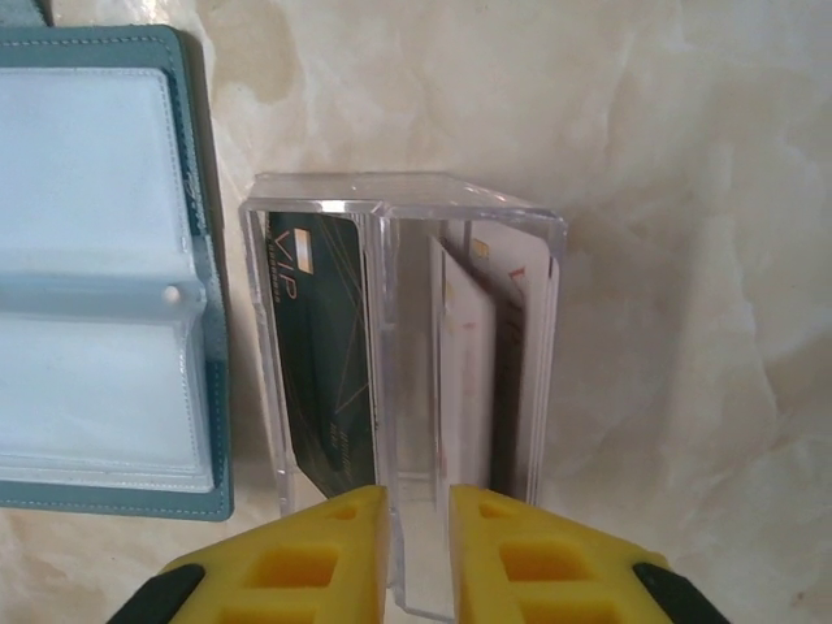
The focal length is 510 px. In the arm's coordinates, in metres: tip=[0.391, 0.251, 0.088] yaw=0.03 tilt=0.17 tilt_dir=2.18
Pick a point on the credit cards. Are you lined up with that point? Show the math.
Credit cards: pixel (317, 351)
Spot straight below the gripper: (438, 353)
Error right in the image: about -0.032 m
Error up in the image: about 0.012 m
Image right, in the arm's axes = (cos(yaw), sin(yaw)) = (cos(0.03), sin(0.03)) = (1.000, 0.030)
Image up, in the arm's axes = (-sin(yaw), cos(yaw)) = (-0.030, 1.000)
Move = error right * image right + error up * image up = -0.032 * (1.000, 0.030) + 0.012 * (-0.030, 1.000) = (-0.032, 0.011) m
Goal = tip + move = (0.391, 0.251) + (-0.032, 0.011) = (0.359, 0.262) m
Length of the move = sqrt((-0.032)^2 + 0.011^2) = 0.034 m
Lined up (within 0.02 m)? 0.034 >= 0.02, so no
